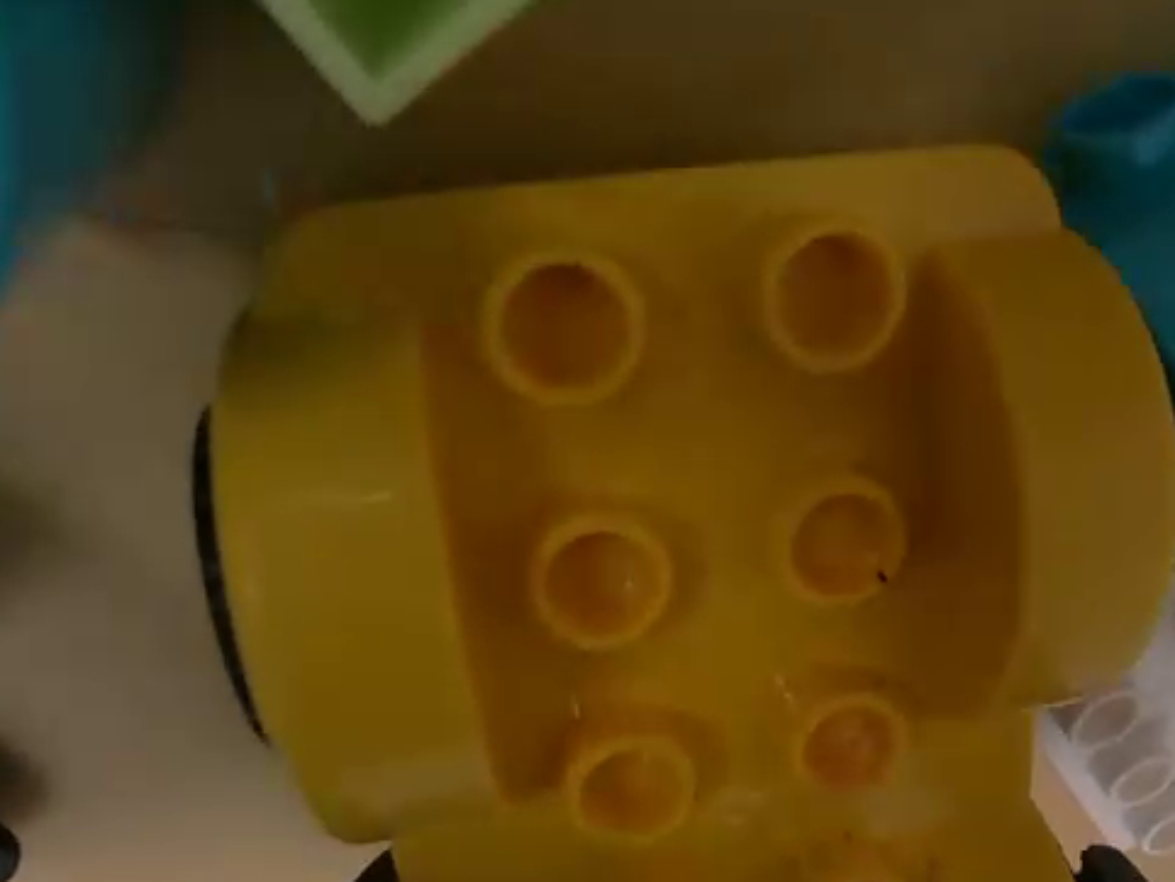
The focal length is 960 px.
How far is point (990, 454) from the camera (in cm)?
5.9
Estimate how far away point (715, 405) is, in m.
0.061
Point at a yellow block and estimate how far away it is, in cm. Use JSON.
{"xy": [674, 515], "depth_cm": 6.2}
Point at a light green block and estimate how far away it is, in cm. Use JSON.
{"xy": [381, 35], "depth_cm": 4.0}
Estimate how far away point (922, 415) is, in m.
0.063
